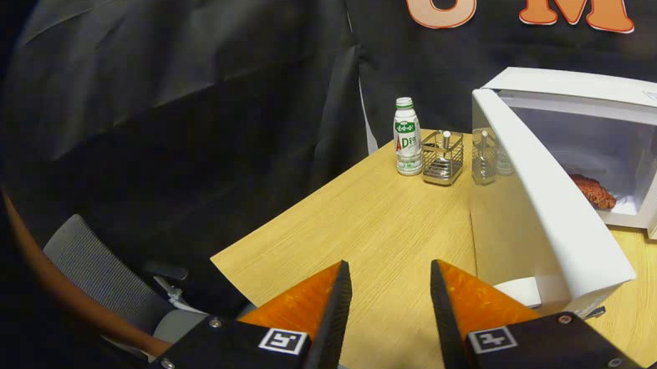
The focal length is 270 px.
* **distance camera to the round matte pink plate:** not in this picture
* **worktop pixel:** (381, 234)
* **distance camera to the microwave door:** 4.3 in
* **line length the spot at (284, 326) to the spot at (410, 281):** 12.2 in
